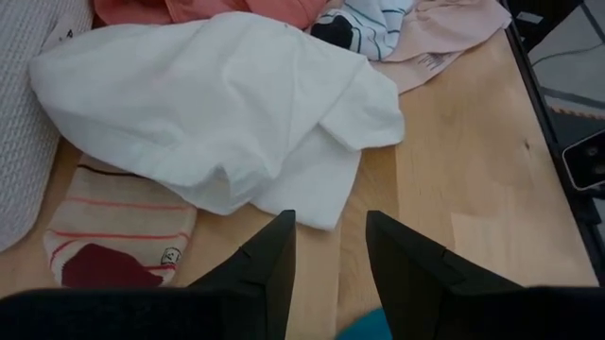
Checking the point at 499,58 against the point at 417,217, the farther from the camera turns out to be the point at 499,58.
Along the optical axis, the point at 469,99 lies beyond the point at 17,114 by 146 mm.
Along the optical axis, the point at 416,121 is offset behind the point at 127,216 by 96 mm.
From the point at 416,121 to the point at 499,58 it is 172 mm.
